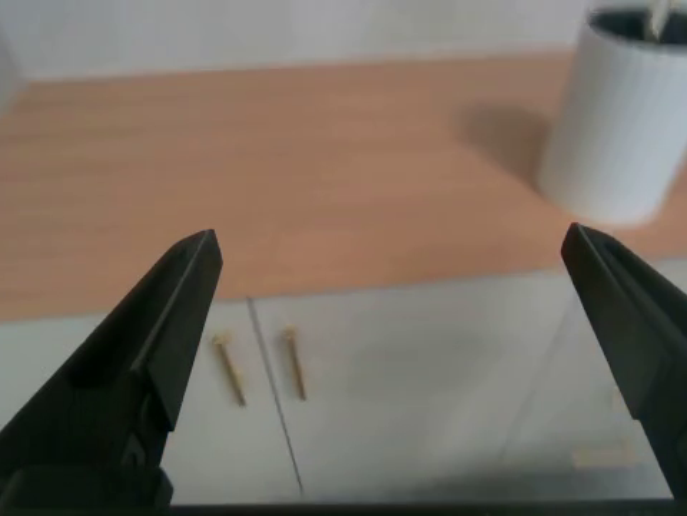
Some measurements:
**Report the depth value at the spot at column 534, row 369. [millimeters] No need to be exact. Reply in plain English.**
Roughly 698 mm from the viewpoint.

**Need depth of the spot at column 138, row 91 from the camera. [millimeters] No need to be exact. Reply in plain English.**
The spot at column 138, row 91 sits about 877 mm away.

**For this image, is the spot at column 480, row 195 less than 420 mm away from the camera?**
No.

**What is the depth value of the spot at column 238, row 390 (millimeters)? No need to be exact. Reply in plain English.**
The depth is 607 mm.

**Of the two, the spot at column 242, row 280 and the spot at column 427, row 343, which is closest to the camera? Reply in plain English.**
Looks like the spot at column 242, row 280.

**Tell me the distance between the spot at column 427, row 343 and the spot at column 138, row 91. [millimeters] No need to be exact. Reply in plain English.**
Roughly 702 mm.

